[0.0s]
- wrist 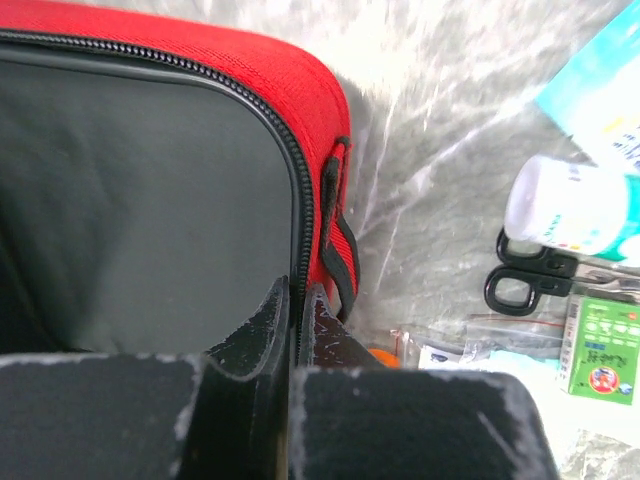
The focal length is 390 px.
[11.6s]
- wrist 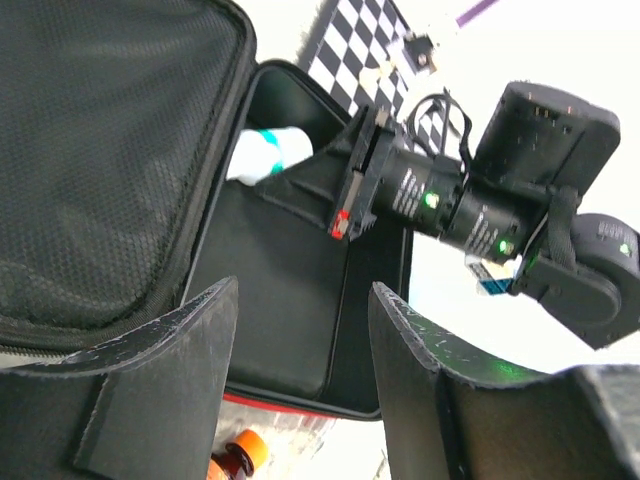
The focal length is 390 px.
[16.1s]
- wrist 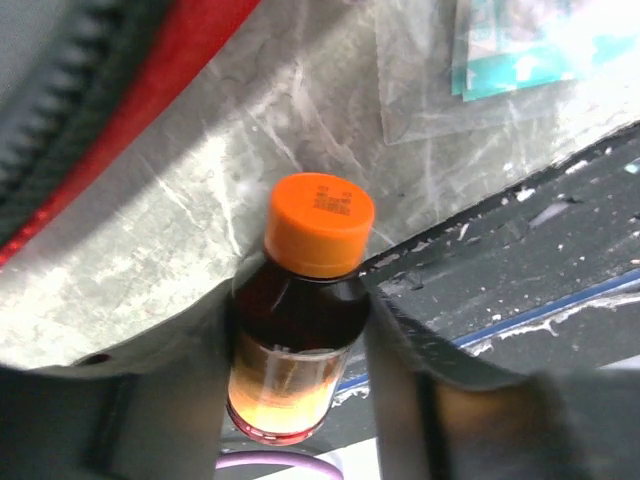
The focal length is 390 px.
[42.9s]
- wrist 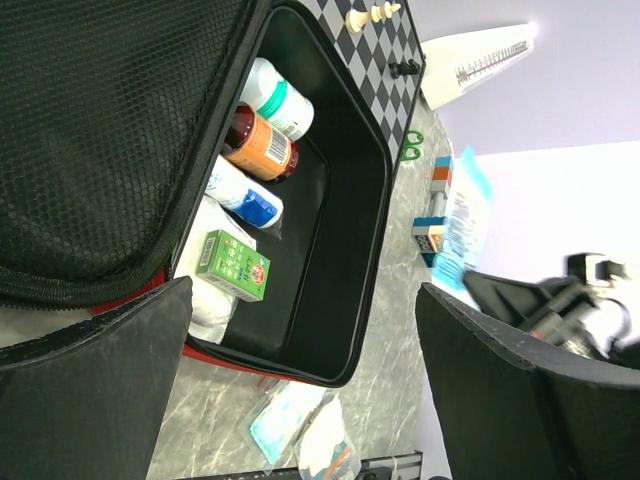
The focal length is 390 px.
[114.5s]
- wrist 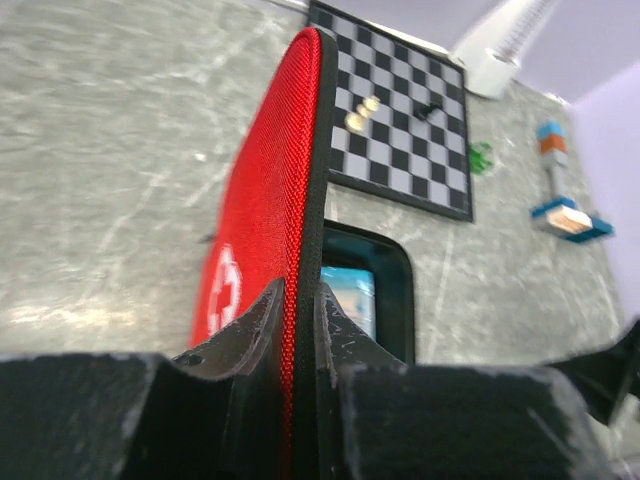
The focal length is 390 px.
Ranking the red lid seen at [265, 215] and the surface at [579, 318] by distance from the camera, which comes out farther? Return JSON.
{"answer": "surface at [579, 318]"}

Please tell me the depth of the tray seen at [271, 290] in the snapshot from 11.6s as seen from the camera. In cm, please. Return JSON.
{"answer_cm": 36.7}

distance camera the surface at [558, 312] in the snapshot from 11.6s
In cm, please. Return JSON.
{"answer_cm": 24.6}

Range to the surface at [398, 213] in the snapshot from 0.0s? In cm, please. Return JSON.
{"answer_cm": 24.6}

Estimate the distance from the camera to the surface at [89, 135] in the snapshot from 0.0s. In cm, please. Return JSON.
{"answer_cm": 19.8}

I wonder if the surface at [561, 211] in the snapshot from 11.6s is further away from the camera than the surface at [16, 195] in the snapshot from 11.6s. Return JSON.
{"answer": true}

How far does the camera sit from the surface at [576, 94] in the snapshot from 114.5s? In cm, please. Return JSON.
{"answer_cm": 86.8}

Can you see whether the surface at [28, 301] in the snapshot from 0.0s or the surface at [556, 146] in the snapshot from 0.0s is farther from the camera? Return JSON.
{"answer": "surface at [28, 301] in the snapshot from 0.0s"}

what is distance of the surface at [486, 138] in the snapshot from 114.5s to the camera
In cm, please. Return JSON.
{"answer_cm": 72.2}

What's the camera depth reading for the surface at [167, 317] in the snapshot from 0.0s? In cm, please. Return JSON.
{"answer_cm": 24.3}

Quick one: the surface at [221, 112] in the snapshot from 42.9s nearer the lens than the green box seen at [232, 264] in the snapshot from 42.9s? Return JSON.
{"answer": true}

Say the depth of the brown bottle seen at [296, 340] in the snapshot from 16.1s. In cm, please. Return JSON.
{"answer_cm": 11.4}

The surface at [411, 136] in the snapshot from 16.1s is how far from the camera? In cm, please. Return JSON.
{"answer_cm": 11.7}

